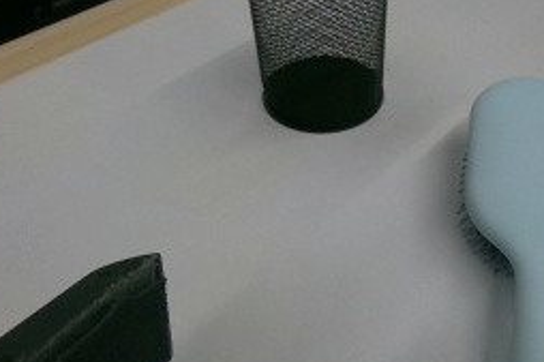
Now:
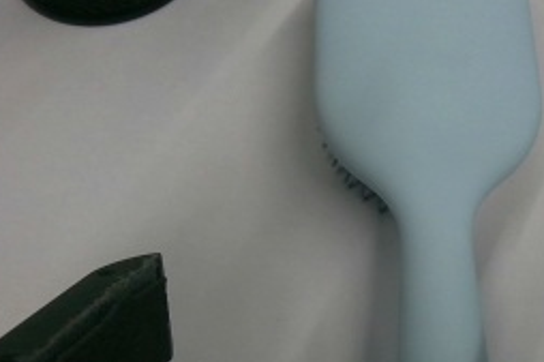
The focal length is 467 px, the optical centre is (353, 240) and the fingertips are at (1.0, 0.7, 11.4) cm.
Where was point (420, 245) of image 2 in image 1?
[531, 285]
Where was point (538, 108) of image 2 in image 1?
out of view
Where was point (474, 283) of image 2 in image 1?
out of view
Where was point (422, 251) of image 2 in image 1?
[532, 289]
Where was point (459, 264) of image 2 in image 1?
out of view
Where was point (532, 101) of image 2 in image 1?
out of view
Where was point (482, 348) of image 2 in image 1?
out of view
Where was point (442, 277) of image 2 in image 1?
out of view
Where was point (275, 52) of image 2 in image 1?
[429, 162]
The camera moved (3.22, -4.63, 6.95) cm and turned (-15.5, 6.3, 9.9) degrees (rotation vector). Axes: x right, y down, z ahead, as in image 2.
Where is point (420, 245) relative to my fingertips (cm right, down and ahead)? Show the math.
Same point in image 1: (531, 285)
Lens distortion: small
Without the rotation = (531, 285) rotated by (15.5, -6.3, -9.9) degrees = (471, 132)
Parallax in y = 132 - 245 = -113 px
Pixels from centre = 132 - 240 = -108 px
Depth = (focal length × move down - pixels from centre × move ahead) / parallax = (467 × (-4.63) - (-108) × 6.95) / (-113) = (-2162.21 - (-750.6)) / (-113) = -1411.61 / (-113) = 12.5 cm
Right of the camera = (x - centre x) × depth / focal length = (420 - 353) × 12.5 / 467 = 1.8 cm
Down from the camera = (y - centre y) × depth / focal length = (245 - 240) × 12.5 / 467 = 0.1 cm
Offset = (right, down, depth) - fingertips = (1.8, 0.1, 12.5) - (1.0, 0.7, 11.4) = (0.8, -0.6, 1.1) cm
If I closed now, would that point be between the fingertips? maybe
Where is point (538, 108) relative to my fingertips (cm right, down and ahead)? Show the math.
Same point in image 1: out of view, so can't triangulate
Estimated depth ≈ 14.2 cm
Right of the camera = (x - centre x) × depth / focal length = (538 - 353) × 14.2 / 467 = 5.6 cm
Down from the camera = (y - centre y) × depth / focal length = (108 - 240) × 14.2 / 467 = -4.0 cm
Offset = (right, down, depth) - fingertips = (5.6, -4.0, 14.2) - (1.0, 0.7, 11.4) = (4.6, -4.7, 2.8) cm
If I closed now, would that point be between the fingertips? no
